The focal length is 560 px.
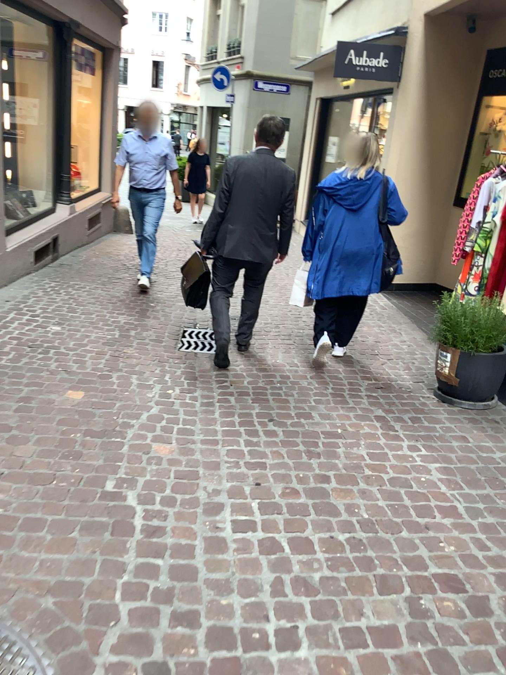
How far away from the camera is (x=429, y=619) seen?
1775mm

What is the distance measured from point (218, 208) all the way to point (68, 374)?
141 cm

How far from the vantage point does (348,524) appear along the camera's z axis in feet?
7.27

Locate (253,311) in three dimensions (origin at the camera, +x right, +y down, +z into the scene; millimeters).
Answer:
(7, -135, 3992)

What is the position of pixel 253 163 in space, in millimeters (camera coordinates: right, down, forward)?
(6, -1055, 3541)

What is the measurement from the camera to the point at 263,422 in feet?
10.1

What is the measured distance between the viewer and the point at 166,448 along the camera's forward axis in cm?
268

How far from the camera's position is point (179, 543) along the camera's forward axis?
2.03 m

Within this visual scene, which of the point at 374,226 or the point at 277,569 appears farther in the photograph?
the point at 374,226

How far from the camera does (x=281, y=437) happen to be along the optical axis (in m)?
2.90

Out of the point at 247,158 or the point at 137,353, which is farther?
the point at 137,353

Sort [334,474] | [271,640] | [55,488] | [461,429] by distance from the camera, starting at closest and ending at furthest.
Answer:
[271,640]
[55,488]
[334,474]
[461,429]

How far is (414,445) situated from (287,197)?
1796 mm

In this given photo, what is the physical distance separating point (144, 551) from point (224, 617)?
394mm

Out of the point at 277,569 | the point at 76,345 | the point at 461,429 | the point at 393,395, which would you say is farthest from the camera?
the point at 76,345

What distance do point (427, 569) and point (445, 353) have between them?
5.62 feet

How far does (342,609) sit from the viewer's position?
1.79 metres

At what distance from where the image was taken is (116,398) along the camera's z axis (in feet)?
10.3

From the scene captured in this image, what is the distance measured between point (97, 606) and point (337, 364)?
264cm

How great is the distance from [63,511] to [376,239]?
257cm

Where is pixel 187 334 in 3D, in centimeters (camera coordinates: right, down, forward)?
(-48, 4, 418)

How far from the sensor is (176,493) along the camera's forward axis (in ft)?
7.64

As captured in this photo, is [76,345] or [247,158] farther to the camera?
[76,345]
